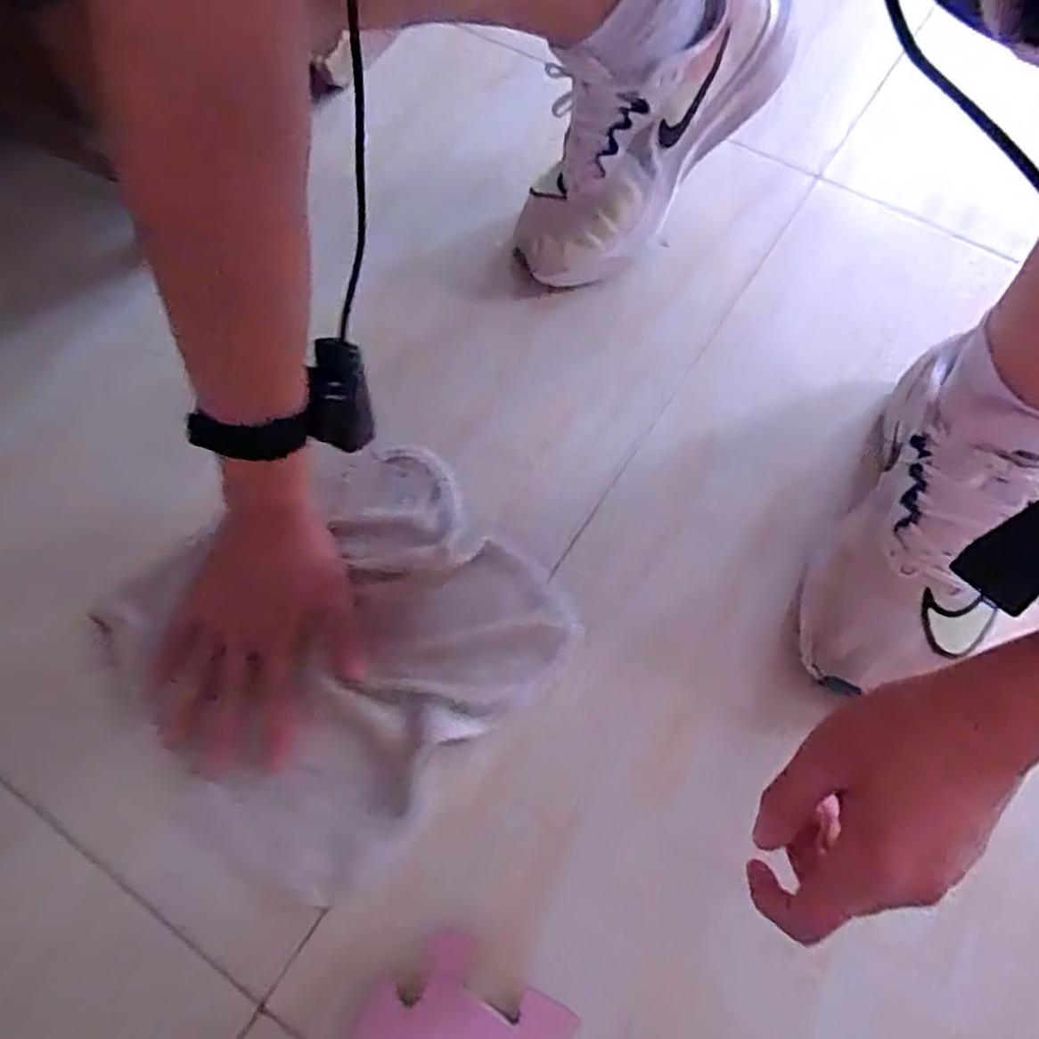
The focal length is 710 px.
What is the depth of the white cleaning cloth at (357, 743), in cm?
49.9
